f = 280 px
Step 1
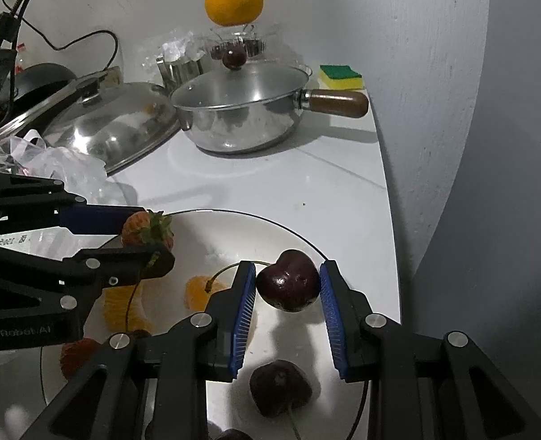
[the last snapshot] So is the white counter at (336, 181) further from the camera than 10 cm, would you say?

Yep

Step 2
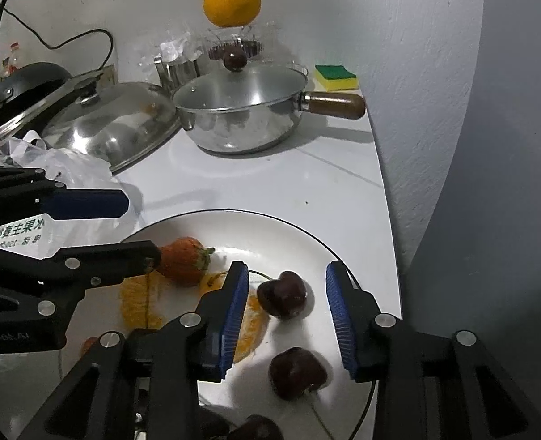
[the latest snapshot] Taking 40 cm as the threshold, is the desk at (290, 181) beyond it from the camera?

Nope

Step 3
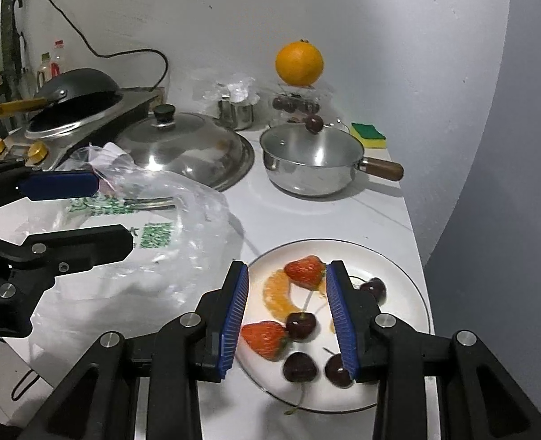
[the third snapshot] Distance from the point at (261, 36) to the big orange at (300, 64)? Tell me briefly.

approx 20.6 cm

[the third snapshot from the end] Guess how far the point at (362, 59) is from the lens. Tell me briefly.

Estimated at 45.7 cm.

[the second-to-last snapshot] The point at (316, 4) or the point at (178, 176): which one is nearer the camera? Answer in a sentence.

It's the point at (178, 176).

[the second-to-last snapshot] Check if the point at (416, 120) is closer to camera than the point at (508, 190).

Nope

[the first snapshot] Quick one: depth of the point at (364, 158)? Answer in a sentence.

Its depth is about 27.4 cm.

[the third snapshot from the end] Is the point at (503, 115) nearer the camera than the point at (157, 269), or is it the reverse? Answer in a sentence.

The point at (157, 269) is nearer the lens.

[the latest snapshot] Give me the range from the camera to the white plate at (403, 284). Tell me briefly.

About 25.4 cm from the camera.

